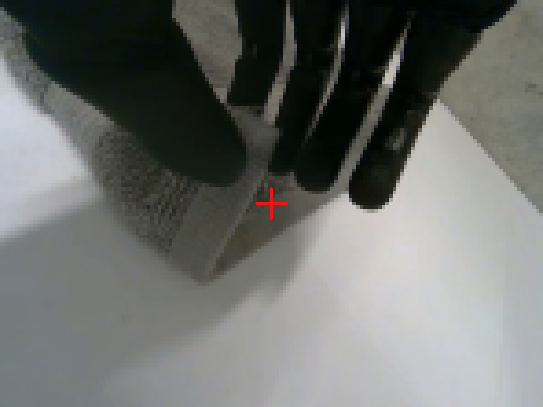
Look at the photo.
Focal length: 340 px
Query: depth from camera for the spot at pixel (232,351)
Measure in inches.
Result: about 5.3 inches
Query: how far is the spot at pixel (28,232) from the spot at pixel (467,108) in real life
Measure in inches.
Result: about 26.0 inches
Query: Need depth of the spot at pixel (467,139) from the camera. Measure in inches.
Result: about 22.1 inches
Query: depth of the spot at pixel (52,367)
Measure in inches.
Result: about 4.0 inches
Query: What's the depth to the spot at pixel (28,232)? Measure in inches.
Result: about 4.5 inches
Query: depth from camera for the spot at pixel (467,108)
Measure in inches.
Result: about 22.9 inches
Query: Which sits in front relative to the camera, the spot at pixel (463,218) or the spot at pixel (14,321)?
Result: the spot at pixel (14,321)
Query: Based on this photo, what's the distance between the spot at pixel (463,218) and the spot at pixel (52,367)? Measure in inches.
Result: about 14.8 inches
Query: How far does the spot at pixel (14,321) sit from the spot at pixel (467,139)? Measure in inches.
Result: about 25.0 inches
